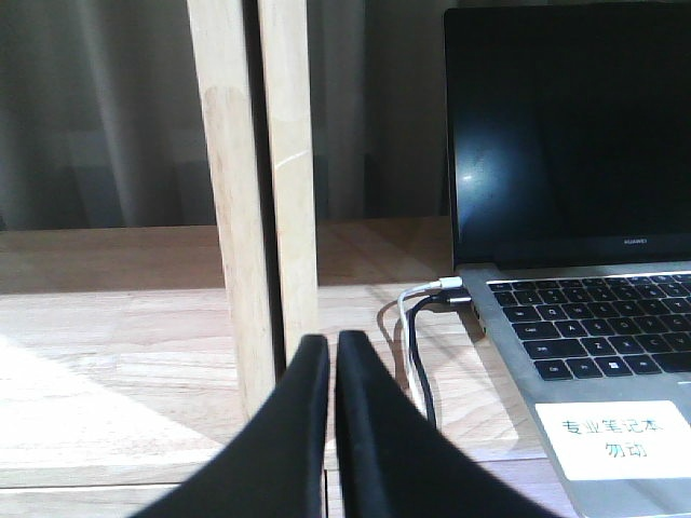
1. Along the tool's pointing axis, how far past the tip is the laptop near 569,96, in m?
approximately 0.353 m
2. left/right distance from the fingertips to the laptop near 569,96
[m]
0.201 m to the right
3. In the camera on the hand, the laptop near 569,96 is how much up or down from the gripper center line, in m?
0.017 m up
